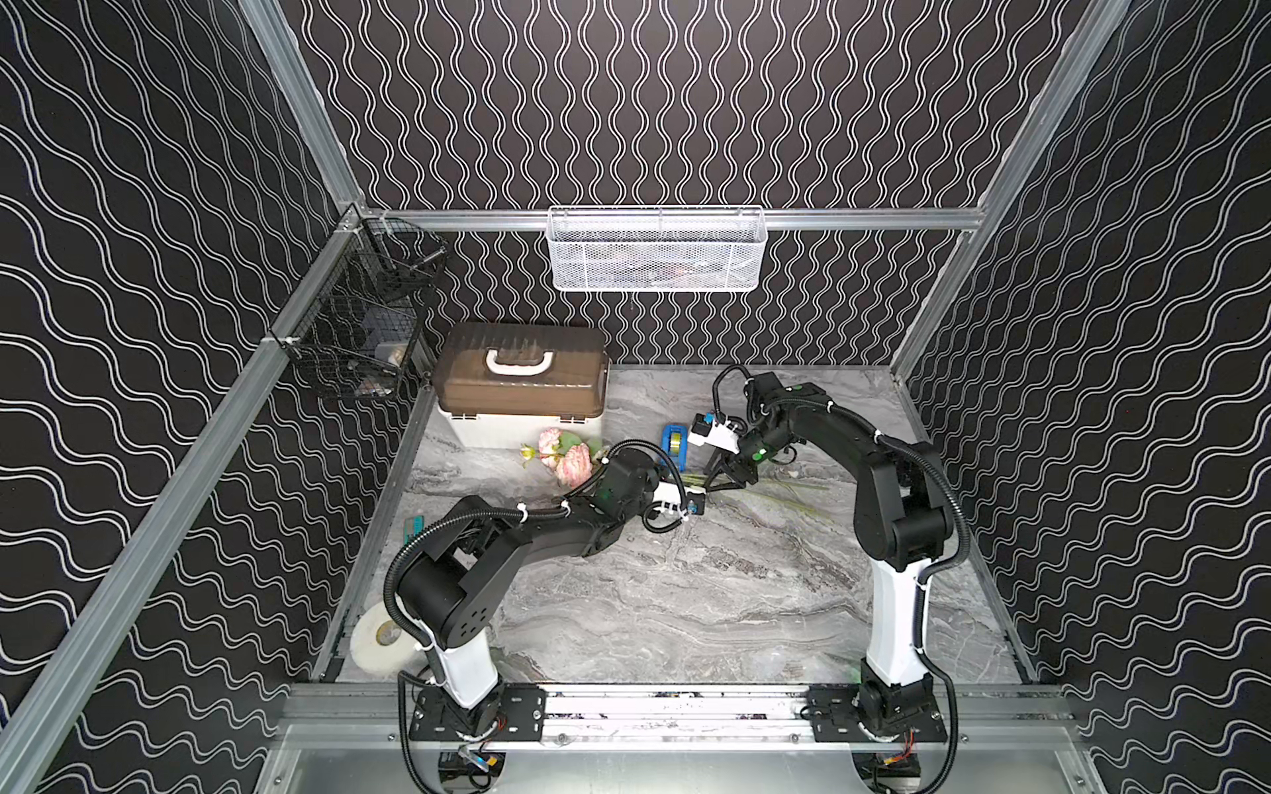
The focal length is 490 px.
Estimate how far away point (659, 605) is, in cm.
86.4
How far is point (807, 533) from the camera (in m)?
0.951
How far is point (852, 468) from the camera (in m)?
0.619
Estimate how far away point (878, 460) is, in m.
0.572
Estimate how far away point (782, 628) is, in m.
0.842
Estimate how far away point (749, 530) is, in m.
0.958
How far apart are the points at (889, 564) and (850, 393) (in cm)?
67.6
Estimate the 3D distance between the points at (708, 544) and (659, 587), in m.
0.129
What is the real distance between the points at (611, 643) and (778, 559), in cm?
33.9
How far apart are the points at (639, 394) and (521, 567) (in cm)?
71.3
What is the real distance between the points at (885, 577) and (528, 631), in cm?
57.2
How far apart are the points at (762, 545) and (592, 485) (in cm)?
38.4
